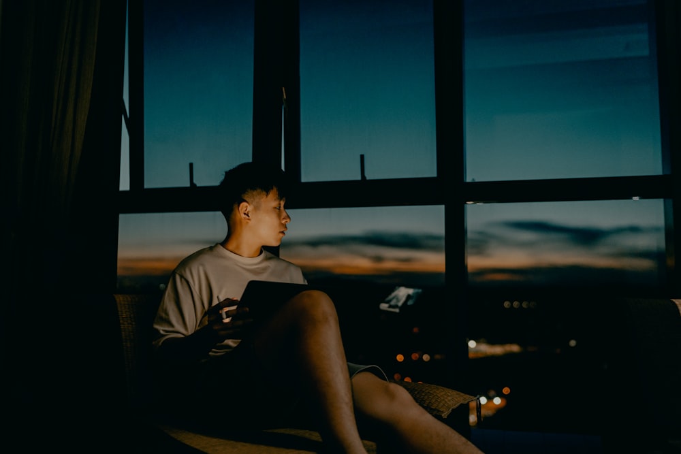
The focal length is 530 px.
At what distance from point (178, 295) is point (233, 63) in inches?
56.2

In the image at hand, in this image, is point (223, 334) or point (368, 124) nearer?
point (223, 334)

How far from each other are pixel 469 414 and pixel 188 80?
2.01 meters

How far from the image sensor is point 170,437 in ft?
4.47

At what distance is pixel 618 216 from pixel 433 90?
940 millimetres

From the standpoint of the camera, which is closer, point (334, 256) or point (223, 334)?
point (223, 334)

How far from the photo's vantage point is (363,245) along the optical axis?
7.87 feet

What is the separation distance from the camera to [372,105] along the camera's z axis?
2463 mm

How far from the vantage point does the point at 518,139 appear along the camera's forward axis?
236 centimetres

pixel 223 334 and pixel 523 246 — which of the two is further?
pixel 523 246

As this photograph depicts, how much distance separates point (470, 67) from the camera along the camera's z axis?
7.84 ft

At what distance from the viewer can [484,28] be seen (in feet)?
7.88

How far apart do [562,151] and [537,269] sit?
0.52 meters

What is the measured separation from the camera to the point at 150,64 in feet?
8.71

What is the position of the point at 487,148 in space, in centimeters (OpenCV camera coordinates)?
(65, -35, 234)

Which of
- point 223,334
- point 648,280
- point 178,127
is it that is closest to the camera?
point 223,334

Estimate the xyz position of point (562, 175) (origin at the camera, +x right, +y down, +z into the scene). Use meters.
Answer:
(0.95, -0.22, 2.28)

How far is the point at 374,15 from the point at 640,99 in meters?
1.23

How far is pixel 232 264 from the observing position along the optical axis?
1.71m

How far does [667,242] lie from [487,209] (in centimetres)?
71

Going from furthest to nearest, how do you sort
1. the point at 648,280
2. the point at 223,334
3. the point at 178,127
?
the point at 178,127
the point at 648,280
the point at 223,334

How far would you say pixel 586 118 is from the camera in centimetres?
230

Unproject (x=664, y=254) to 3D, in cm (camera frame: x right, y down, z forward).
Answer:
(131, 11, 215)
